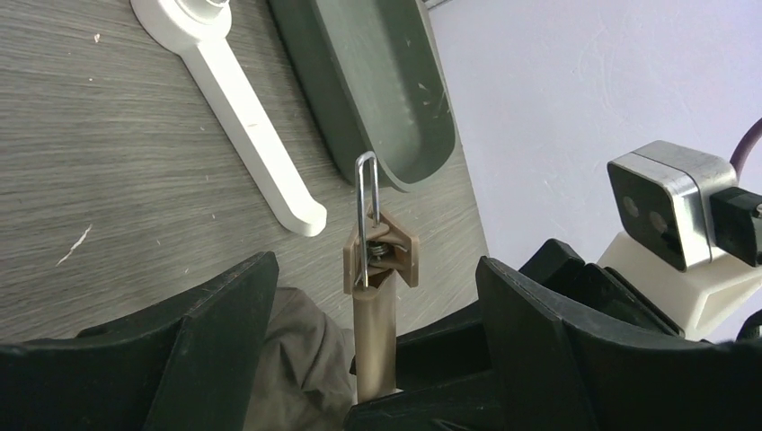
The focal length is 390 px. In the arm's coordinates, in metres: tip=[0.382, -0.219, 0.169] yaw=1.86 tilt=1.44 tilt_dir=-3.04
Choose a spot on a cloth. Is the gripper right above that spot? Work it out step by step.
Cloth: at (303, 391)
Spot straight below the gripper: (368, 265)
Error right in the picture ≈ 0.087 m (measured parallel to the ground, though from here the point appears left of the landing spot)
Error up in the picture ≈ -0.038 m
Picture right, in the arm's axes = (cos(yaw), sin(yaw)) = (cos(1.86), sin(1.86)) = (-0.285, 0.958)
Picture up, in the arm's axes = (-sin(yaw), cos(yaw)) = (-0.958, -0.285)
Move = error right * picture right + error up * picture up = 0.087 * (-0.285, 0.958) + (-0.038) * (-0.958, -0.285) = (0.012, 0.094) m
Target = tip + move = (0.382, -0.219) + (0.012, 0.094) = (0.394, -0.125) m
Length of the move = sqrt(0.012^2 + 0.094^2) = 0.095 m
Lined up (within 0.02 m)? 0.095 >= 0.02, so no
